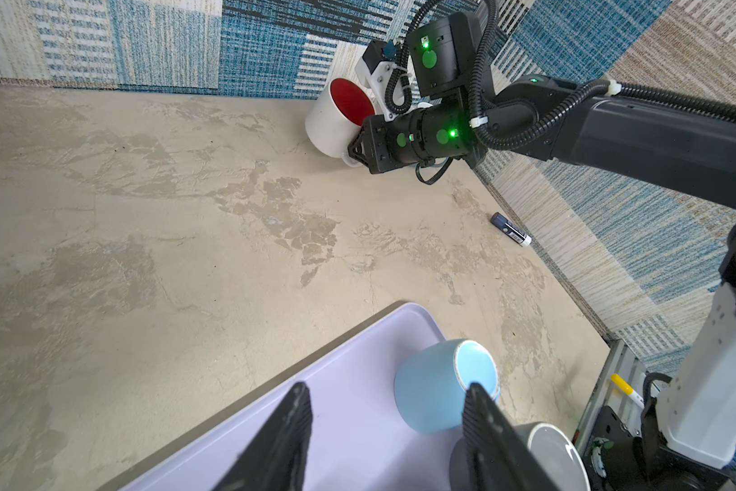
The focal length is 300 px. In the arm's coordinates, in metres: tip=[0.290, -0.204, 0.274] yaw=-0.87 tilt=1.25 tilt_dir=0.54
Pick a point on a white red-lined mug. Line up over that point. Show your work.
White red-lined mug: pixel (333, 122)
Where the gripper would land: (257, 486)
Gap right in the image ~ -0.018 m, after correcting for the viewing angle (in raw pixels, the point is right of the landing spot)
Gap up in the image ~ 0.367 m
Image right, in the arm's axes = (cos(yaw), sin(yaw)) = (cos(-0.87), sin(-0.87)) = (0.645, -0.764)
Image up, in the arm's axes = (-sin(yaw), cos(yaw)) = (0.764, 0.645)
Move = gap right * image right + gap up * image up = -0.018 * (0.645, -0.764) + 0.367 * (0.764, 0.645) = (0.269, 0.250) m
New position = tip + move = (0.290, -0.204) + (0.269, 0.250) = (0.559, 0.046) m
Length of the move = sqrt(0.269**2 + 0.250**2) = 0.367 m
Lined up to begin with (within 0.02 m)? 0.367 >= 0.02, so no
